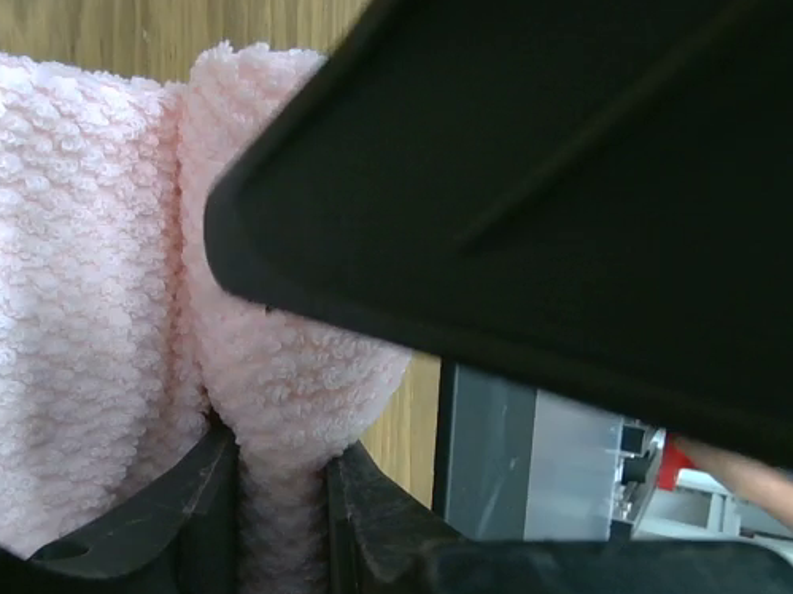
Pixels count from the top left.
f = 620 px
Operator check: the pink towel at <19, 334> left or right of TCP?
Left.
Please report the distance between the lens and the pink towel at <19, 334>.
Approx. 10.3 centimeters.
